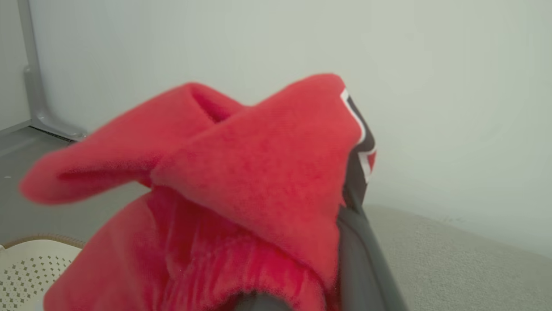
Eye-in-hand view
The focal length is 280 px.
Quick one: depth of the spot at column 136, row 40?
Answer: 33.4 in
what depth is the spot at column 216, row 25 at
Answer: 29.9 in
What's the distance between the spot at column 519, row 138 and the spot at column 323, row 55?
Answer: 20.1 in
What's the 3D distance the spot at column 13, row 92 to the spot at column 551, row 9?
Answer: 55.5 in
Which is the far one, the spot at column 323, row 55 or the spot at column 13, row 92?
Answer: The spot at column 13, row 92
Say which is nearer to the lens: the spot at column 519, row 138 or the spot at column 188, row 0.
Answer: The spot at column 519, row 138
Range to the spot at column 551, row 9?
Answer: 20.1 in
